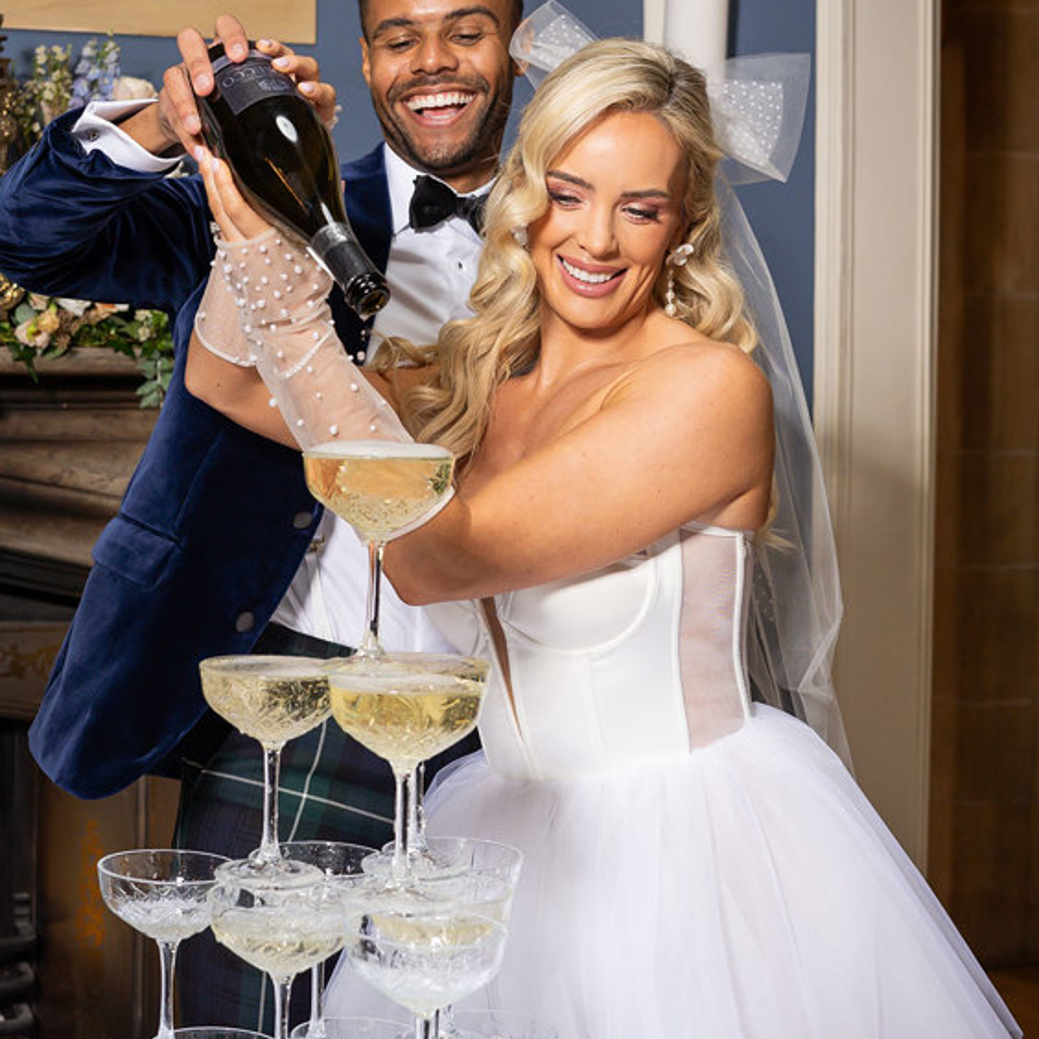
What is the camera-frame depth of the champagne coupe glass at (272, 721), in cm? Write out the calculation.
Edge pixels: (277, 655), (277, 874)
True span parallel to the image plane ≈ 15.4 cm
Span in the image = 874 - 655 = 219 px
Focal length ≈ 1750 px
Depth = focal length * true span / span in the image = 1750 * 15.4 / 219 = 123.1 cm
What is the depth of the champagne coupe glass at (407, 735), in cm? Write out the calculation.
Edge pixels: (409, 654), (409, 880)
True span parallel to the image plane ≈ 14.8 cm
Span in the image = 880 - 654 = 226 px
Depth = focal length * true span / span in the image = 1750 * 14.8 / 226 = 114.6 cm
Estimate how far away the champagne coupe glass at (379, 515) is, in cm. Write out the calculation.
Edge pixels: (375, 442), (375, 658)
True span parallel to the image plane ≈ 14.2 cm
Span in the image = 658 - 442 = 216 px
Depth = focal length * true span / span in the image = 1750 * 14.2 / 216 = 115.0 cm
